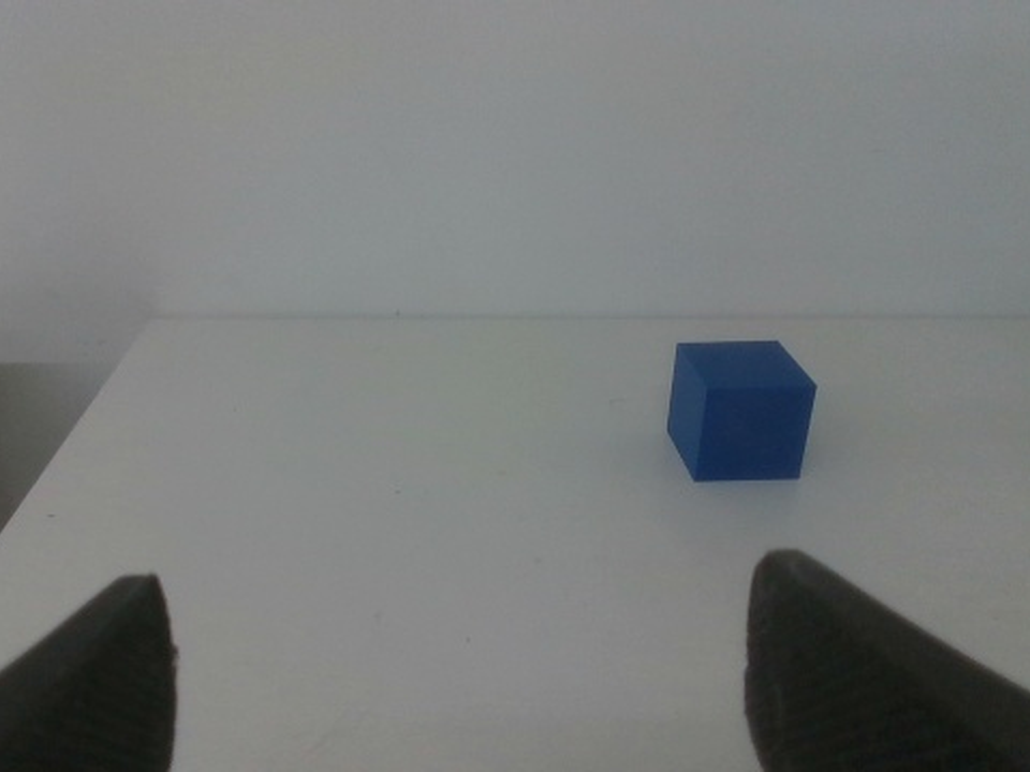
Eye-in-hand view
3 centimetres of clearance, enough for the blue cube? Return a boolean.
False
